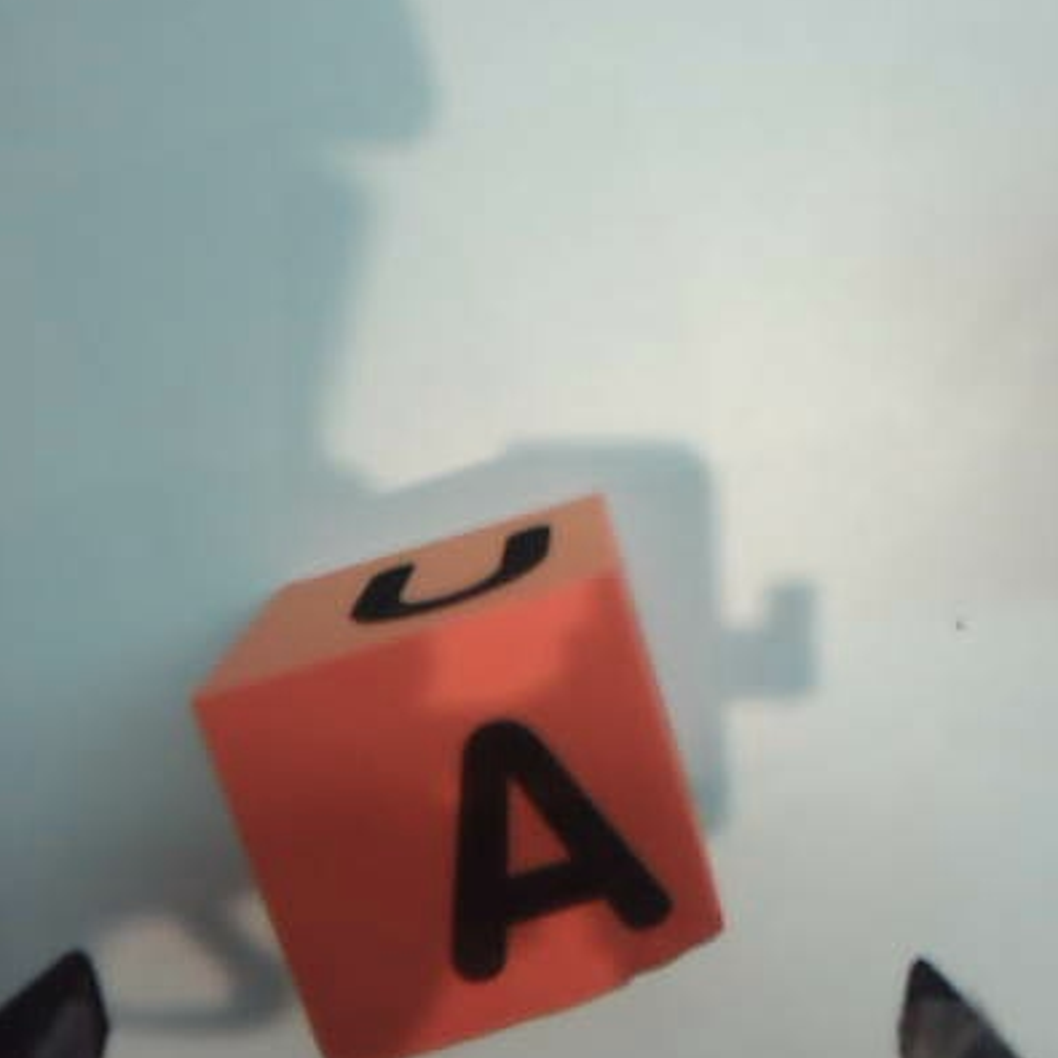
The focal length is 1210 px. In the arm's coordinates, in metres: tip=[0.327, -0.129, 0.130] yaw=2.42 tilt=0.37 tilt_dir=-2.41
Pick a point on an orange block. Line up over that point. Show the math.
Orange block: at (454, 780)
Spot straight below the gripper: (518, 777)
Error right in the picture ≈ -0.007 m
Error up in the picture ≈ -0.001 m
Picture right, in the arm's axes = (cos(yaw), sin(yaw)) = (cos(2.42), sin(2.42)) = (-0.751, 0.661)
Picture up, in the arm's axes = (-sin(yaw), cos(yaw)) = (-0.661, -0.751)
Move = error right × picture right + error up × picture up = -0.007 × (-0.751, 0.661) + (-0.001) × (-0.661, -0.751) = (0.006, -0.004) m
Goal = tip + move = (0.327, -0.129) + (0.006, -0.004) = (0.333, -0.133) m
Length of the move = √(0.006² + (-0.004)²) = 0.007 m
Already lined up (within 0.02 m)? 0.007 < 0.02, so yes
